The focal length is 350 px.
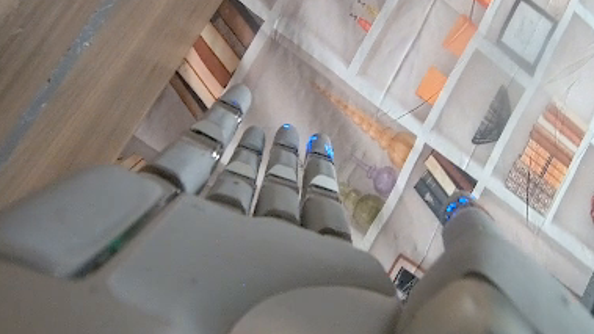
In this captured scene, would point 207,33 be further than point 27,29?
Yes

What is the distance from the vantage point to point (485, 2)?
0.565 meters

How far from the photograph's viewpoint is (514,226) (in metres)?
0.614

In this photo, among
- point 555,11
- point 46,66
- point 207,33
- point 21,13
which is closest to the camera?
point 21,13

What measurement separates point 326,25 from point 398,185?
271 millimetres

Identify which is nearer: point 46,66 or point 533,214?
point 46,66

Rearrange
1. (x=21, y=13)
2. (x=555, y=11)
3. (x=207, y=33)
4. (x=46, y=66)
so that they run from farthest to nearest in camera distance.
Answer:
(x=555, y=11) → (x=207, y=33) → (x=46, y=66) → (x=21, y=13)

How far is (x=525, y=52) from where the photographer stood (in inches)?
22.99

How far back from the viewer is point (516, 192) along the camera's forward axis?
1.998ft

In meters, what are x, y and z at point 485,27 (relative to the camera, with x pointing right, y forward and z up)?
(0.331, 0.570, 0.226)

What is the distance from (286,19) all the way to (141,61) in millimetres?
241

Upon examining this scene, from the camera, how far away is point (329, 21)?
0.548 meters

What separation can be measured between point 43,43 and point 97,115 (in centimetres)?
14.3

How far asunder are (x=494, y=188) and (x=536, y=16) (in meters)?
0.300

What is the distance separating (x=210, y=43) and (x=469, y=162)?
18.45 inches

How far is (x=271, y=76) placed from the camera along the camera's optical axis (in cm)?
54.5

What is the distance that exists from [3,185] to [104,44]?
0.409 ft

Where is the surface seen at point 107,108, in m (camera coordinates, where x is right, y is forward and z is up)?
(-0.195, 0.381, 0.058)

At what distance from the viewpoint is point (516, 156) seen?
1.977ft

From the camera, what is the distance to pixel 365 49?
55.8 centimetres

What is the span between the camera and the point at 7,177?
29.0cm

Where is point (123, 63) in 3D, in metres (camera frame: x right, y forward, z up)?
(-0.166, 0.350, 0.094)
